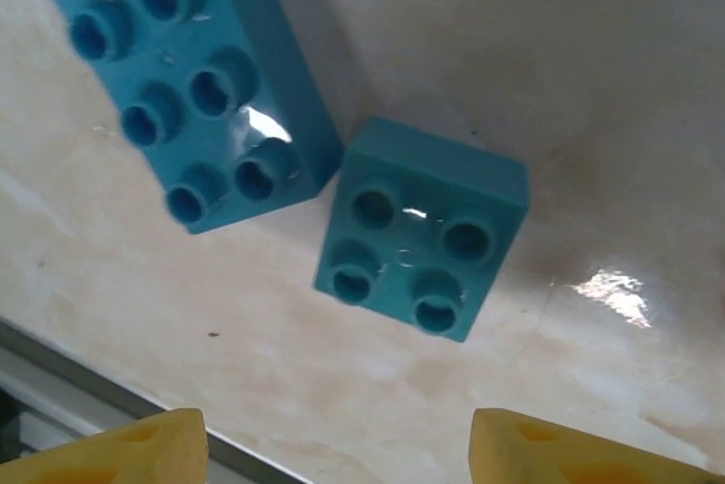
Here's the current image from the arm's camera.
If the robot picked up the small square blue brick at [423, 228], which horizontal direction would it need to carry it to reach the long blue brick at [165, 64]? Left.
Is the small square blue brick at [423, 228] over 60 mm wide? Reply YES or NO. NO.
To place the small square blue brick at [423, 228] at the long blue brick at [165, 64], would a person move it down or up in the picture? Up.
